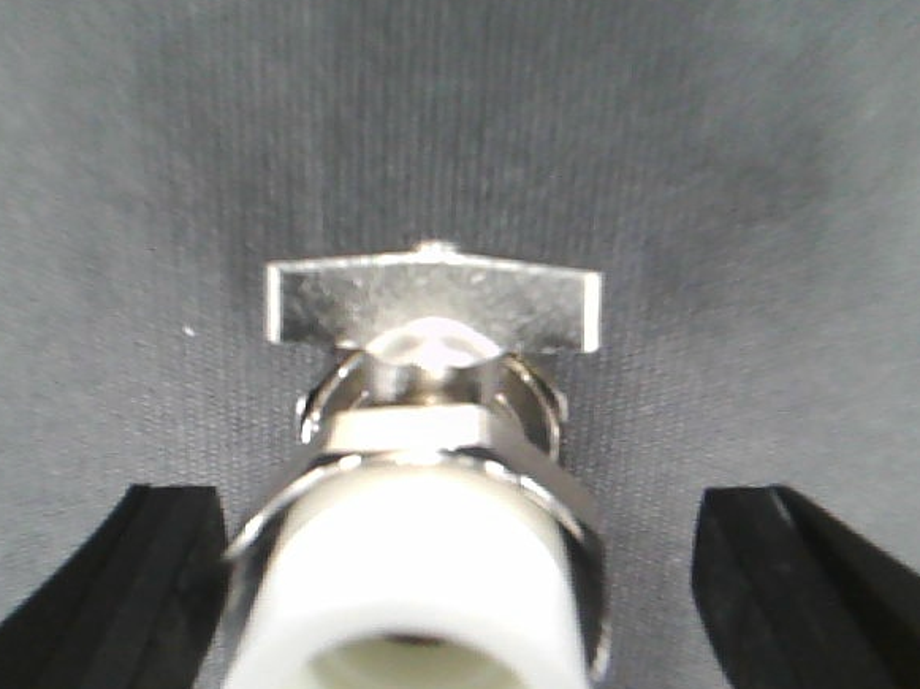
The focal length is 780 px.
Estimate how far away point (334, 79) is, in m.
0.160
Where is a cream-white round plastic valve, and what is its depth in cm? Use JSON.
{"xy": [414, 613], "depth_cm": 7.9}
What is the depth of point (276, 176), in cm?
16.5
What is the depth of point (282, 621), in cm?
8.1
